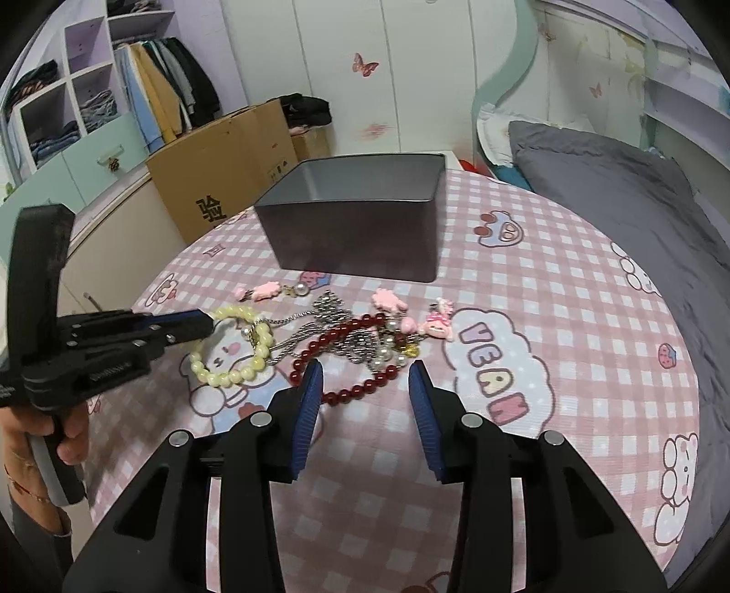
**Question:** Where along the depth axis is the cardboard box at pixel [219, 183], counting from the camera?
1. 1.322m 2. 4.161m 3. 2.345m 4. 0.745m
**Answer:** 4

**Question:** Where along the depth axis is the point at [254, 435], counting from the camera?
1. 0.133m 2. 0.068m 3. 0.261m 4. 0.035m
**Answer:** 2

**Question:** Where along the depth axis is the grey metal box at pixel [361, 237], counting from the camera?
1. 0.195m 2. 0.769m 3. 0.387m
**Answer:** 1

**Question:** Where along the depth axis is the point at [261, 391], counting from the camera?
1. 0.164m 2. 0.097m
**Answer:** 1

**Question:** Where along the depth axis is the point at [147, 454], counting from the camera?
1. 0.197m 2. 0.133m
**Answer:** 2

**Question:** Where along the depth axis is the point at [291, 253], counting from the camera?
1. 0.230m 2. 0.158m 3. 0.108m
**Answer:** 1

